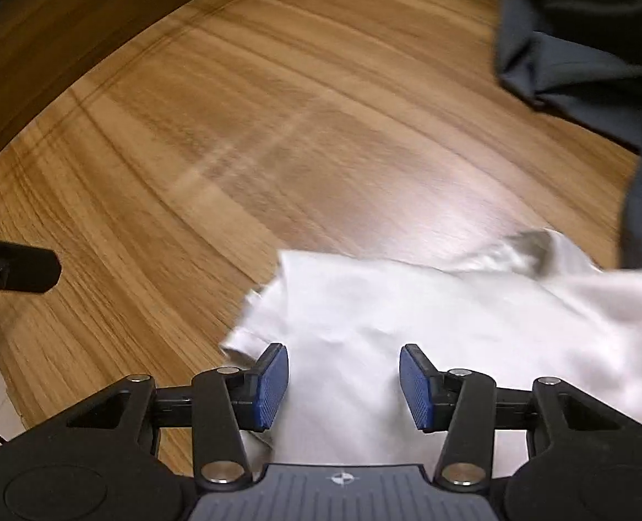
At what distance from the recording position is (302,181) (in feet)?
0.899

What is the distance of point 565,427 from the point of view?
0.213ft

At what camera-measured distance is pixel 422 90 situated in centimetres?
30.5

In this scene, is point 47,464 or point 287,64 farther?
point 287,64

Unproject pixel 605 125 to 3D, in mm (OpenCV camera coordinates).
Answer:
(232, -112, 271)

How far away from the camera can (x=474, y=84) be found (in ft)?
1.001

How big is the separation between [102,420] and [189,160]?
9.76 inches

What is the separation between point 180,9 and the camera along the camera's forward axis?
0.422 metres

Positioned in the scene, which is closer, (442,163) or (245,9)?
(442,163)

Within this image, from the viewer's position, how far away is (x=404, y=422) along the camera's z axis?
15.2 centimetres

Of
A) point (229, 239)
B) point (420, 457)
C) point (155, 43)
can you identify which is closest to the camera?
point (420, 457)

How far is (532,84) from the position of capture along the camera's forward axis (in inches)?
11.68

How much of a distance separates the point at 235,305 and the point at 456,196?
0.507 ft

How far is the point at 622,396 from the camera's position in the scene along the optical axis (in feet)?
0.524

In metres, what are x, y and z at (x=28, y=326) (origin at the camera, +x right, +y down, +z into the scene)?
(-0.214, 0.048, 0.245)

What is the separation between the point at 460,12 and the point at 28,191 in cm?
45.6

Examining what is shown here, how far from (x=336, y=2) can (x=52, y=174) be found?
32.9 centimetres

